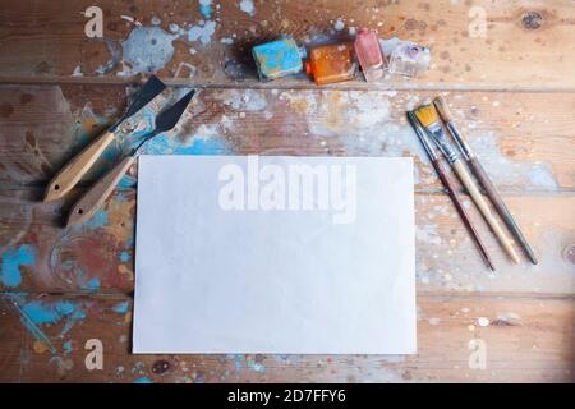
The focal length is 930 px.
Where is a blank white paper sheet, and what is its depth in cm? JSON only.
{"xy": [274, 256], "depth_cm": 98.2}
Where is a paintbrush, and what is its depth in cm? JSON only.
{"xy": [483, 178], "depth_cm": 98.7}
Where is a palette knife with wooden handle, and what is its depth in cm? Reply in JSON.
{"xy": [124, 165], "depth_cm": 97.5}
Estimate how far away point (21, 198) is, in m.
0.985
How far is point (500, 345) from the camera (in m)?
0.984
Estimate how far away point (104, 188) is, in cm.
97.2
